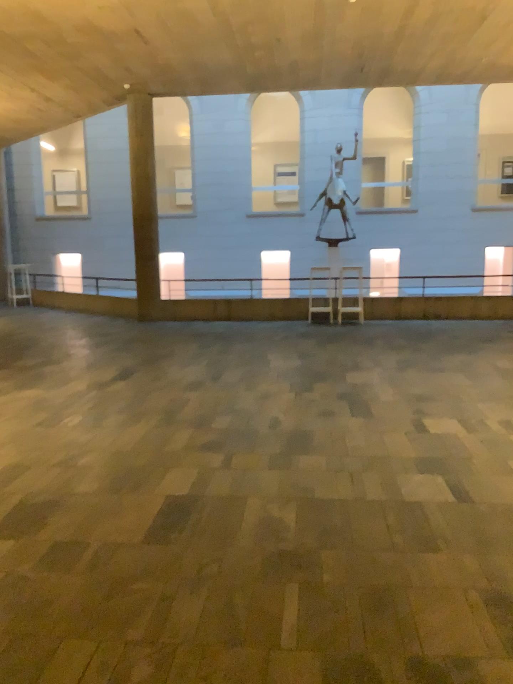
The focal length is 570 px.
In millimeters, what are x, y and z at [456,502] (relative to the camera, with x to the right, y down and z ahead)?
(1222, 1018, 3473)

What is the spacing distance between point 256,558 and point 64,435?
2473mm

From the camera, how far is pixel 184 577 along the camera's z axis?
272cm

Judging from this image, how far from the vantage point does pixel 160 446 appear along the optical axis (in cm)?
448

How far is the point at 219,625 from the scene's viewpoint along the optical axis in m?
2.37

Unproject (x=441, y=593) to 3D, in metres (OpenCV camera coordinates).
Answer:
(0.83, 1.16, 2.58)

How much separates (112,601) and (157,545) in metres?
0.49

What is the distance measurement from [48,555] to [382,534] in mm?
1752

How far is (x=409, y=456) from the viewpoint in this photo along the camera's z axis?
13.8 ft

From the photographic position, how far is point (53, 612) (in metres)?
2.47

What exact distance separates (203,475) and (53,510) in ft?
3.22

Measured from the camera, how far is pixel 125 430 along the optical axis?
4863 mm

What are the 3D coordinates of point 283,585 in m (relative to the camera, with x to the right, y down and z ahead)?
(0.13, 1.16, 2.65)

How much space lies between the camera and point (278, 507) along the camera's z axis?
135 inches

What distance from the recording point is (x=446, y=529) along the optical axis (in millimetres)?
3148

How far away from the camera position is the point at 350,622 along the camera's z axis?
7.81 ft
